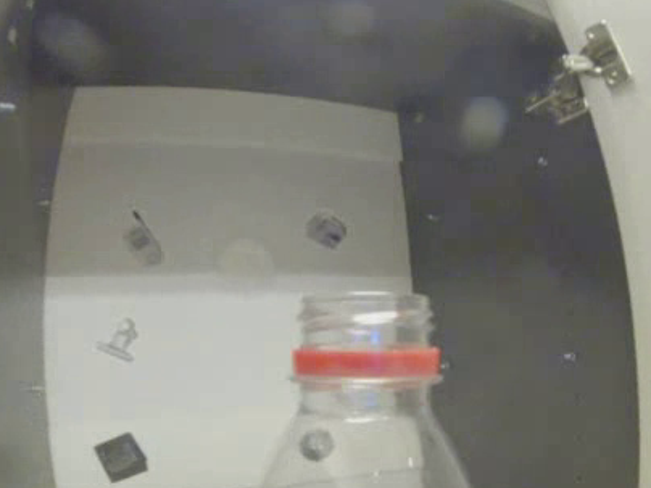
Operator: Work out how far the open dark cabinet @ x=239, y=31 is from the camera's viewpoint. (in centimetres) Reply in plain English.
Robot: The open dark cabinet @ x=239, y=31 appears at a camera distance of 39.2 centimeters.
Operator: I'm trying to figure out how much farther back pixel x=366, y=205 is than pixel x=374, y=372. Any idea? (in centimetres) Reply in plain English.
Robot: Compared with pixel x=374, y=372, pixel x=366, y=205 is farther from the lens by 46.1 centimeters.
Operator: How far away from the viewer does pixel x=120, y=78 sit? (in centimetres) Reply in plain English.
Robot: From the viewpoint of this photo, pixel x=120, y=78 is 46.0 centimeters away.
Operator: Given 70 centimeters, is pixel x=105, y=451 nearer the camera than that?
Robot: yes
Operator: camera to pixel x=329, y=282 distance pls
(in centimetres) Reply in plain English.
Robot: Seen from the camera, pixel x=329, y=282 lies at a depth of 50.9 centimeters.
